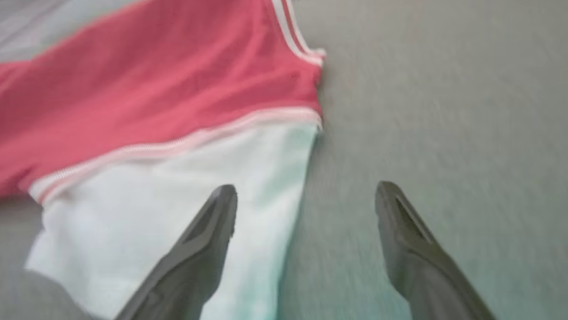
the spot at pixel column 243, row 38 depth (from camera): 0.252 metres.
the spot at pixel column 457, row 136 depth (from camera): 0.184 metres.
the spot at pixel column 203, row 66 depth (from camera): 0.242 metres.
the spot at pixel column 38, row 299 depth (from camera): 0.155 metres.
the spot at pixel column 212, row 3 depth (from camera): 0.258 metres.
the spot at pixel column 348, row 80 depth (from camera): 0.234 metres.
